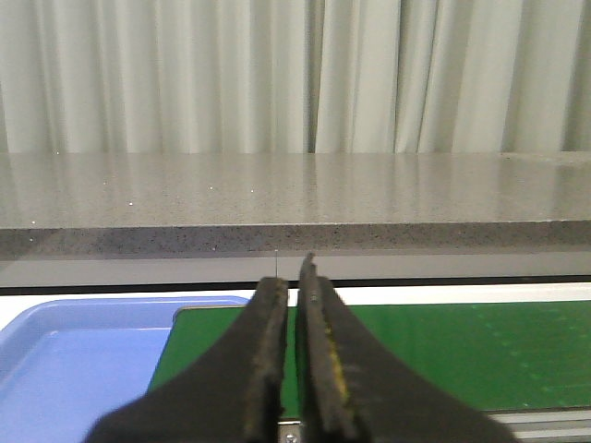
**Question:** From the viewpoint of this shot, is the surface at x=315, y=414 under 4 cm away?
**Answer:** No

**Question:** Between the surface at x=483, y=305 and the surface at x=256, y=426, which is nearer the lens?
**Answer:** surface at x=256, y=426

**Question:** How far from the camera would you say the surface at x=506, y=381 is, in centimeters? A rough figure will do. Just the number.
**Answer:** 33

